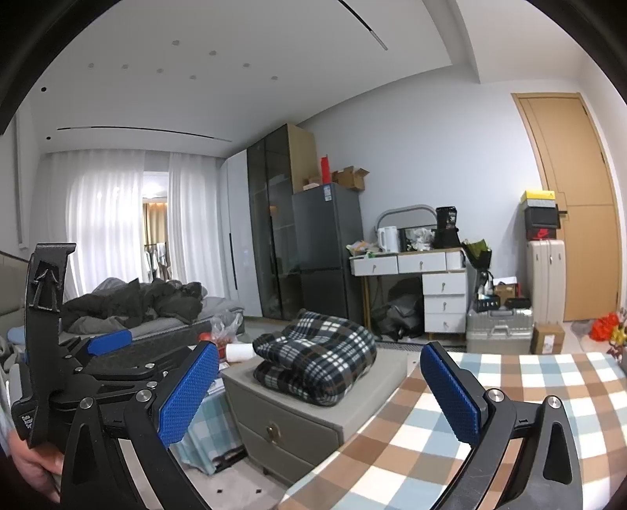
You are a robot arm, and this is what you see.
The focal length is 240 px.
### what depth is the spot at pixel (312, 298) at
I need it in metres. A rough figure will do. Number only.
2.16

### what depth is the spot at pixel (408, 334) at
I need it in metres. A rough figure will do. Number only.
1.76

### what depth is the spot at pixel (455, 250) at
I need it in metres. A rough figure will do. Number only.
1.46

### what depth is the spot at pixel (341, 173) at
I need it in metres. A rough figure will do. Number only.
2.17

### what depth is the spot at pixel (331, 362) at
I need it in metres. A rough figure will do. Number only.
0.42

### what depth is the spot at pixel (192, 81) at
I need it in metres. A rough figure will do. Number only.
1.44

